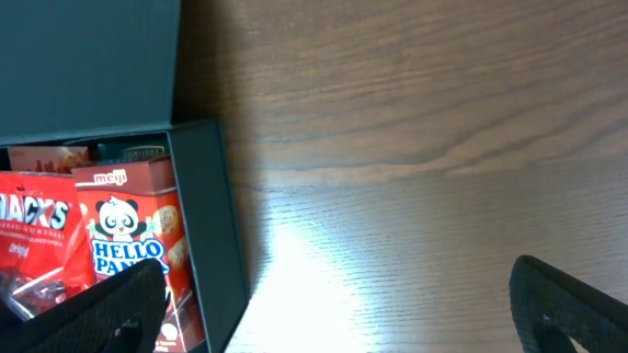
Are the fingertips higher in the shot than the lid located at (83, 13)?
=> no
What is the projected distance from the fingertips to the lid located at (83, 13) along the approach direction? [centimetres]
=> 20.7
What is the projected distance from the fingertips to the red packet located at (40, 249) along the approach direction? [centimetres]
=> 14.5
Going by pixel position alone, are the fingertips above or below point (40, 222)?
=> below
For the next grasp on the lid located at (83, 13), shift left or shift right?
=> left
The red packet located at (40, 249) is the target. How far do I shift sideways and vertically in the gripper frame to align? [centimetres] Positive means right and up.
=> [-22.9, -11.1]
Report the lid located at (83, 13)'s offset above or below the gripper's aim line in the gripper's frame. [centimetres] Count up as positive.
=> 5.7
